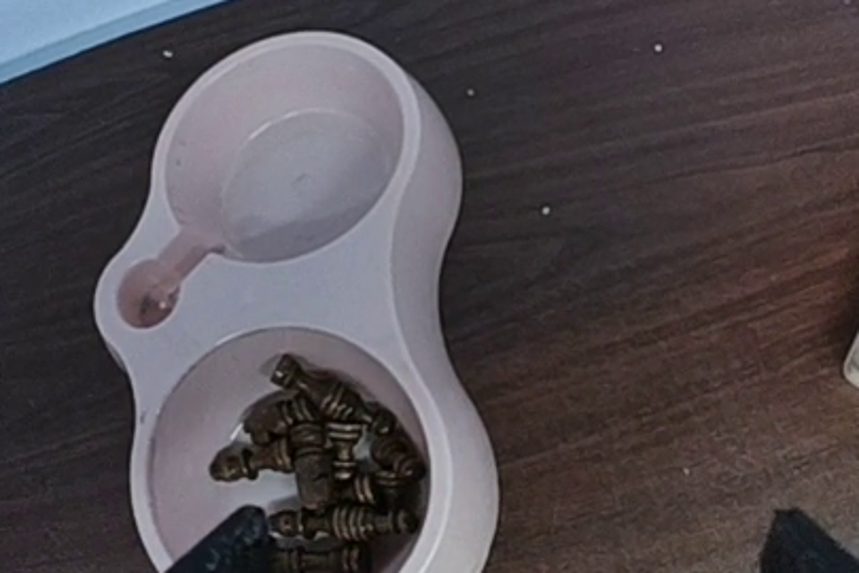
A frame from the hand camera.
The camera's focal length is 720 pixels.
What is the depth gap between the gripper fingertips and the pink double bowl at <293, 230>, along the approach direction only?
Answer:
About 24.3 centimeters
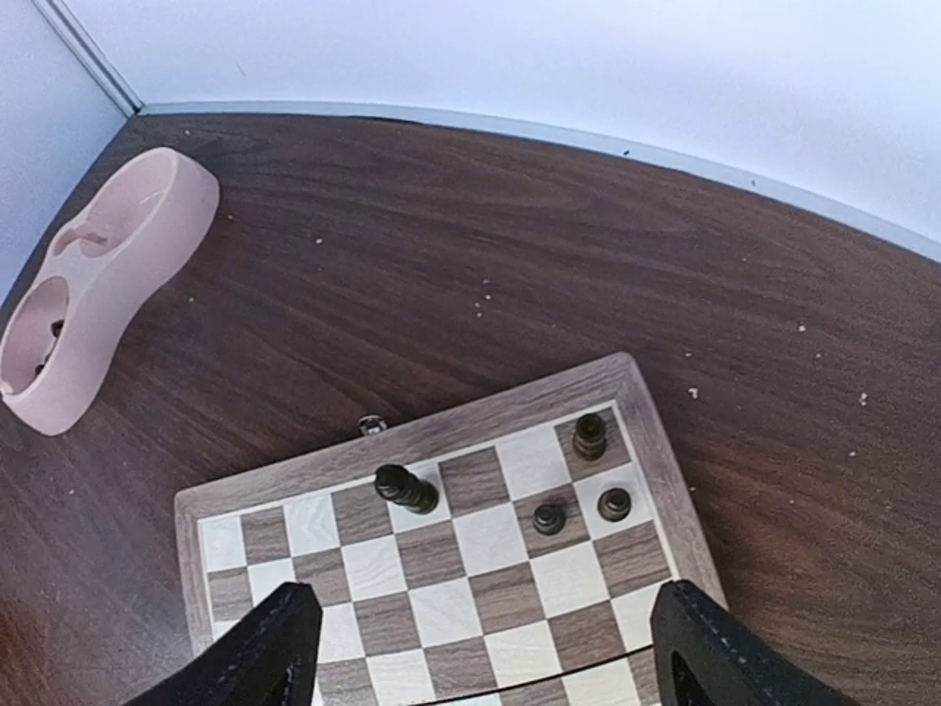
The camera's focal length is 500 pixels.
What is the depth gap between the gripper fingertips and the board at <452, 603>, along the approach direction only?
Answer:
About 8.7 centimeters
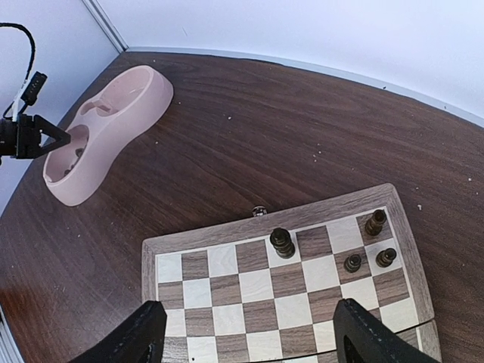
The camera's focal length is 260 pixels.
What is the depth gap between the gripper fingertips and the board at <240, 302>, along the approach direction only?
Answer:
About 9.5 centimeters
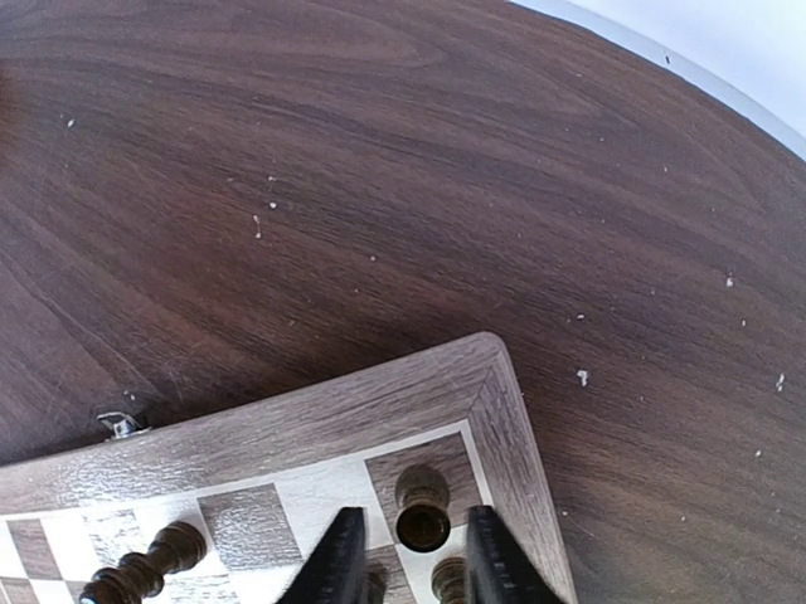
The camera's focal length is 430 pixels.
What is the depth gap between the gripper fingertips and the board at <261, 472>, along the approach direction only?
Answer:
About 2.8 centimeters
